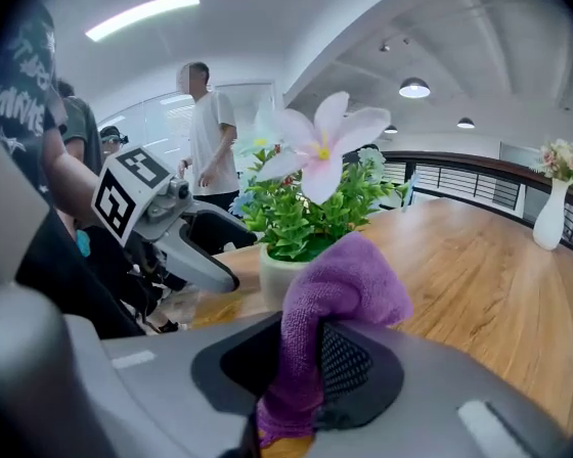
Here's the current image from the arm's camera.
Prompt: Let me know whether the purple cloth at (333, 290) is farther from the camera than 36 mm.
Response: yes

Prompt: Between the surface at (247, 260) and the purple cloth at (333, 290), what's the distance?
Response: Looks like 241 mm.

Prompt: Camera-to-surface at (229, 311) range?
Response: Estimated at 187 mm.

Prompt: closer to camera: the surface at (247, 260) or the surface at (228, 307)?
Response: Going with the surface at (228, 307).

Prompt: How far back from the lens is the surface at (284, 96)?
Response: The surface at (284, 96) sits about 2235 mm away.

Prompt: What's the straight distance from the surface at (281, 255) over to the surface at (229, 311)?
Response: It comes to 114 mm.

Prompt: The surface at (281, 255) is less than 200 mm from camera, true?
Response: yes

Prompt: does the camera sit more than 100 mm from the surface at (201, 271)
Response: yes

